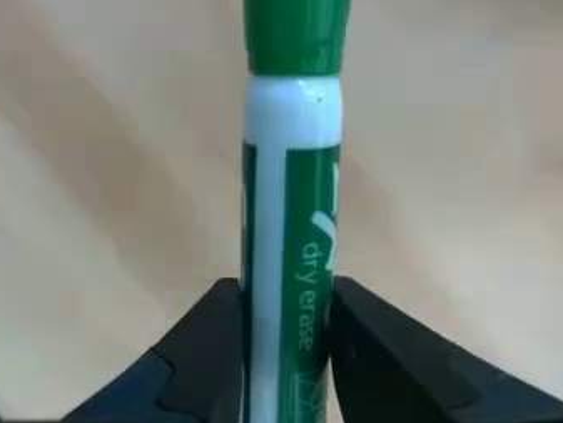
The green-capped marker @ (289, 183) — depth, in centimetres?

8.4

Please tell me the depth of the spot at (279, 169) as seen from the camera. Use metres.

0.084

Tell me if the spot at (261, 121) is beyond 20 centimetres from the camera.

no

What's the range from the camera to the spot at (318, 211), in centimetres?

8.7

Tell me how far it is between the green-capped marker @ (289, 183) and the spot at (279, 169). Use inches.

0.1

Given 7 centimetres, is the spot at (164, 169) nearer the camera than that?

no

